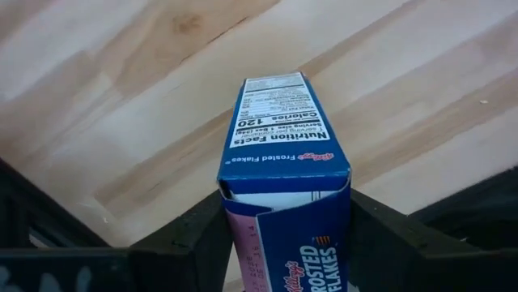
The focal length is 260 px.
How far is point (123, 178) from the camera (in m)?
0.220
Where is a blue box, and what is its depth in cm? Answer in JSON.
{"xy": [285, 175], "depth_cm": 8.0}
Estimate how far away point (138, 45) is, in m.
0.174
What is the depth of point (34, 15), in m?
0.161
